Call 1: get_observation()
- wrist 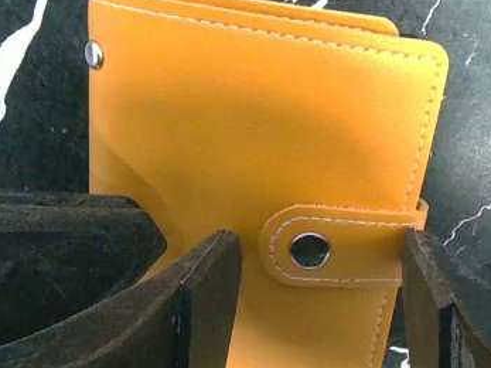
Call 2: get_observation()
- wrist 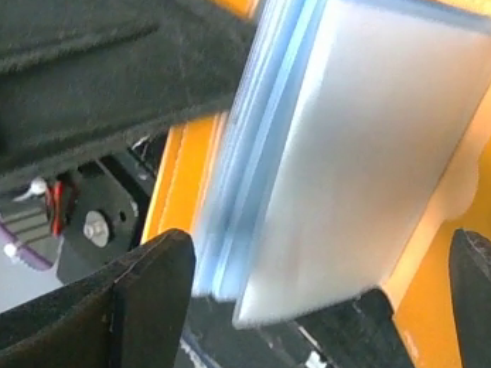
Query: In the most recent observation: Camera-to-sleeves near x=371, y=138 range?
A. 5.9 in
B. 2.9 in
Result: A
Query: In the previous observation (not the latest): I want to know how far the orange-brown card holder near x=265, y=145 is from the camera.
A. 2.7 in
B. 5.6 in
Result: B
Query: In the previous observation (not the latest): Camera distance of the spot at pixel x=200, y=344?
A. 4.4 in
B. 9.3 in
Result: A
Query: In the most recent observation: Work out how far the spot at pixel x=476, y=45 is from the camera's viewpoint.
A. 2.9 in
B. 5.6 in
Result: B
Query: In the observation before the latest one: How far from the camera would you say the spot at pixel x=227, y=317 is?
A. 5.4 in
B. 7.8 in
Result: A
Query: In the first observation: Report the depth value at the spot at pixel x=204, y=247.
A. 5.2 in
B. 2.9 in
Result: A
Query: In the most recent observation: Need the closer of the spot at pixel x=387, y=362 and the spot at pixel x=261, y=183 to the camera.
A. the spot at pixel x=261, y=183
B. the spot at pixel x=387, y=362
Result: A
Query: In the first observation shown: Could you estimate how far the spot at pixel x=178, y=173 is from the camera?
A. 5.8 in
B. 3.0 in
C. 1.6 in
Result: A
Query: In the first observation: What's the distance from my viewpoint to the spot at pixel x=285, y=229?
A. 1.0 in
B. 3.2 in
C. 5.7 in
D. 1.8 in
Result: C
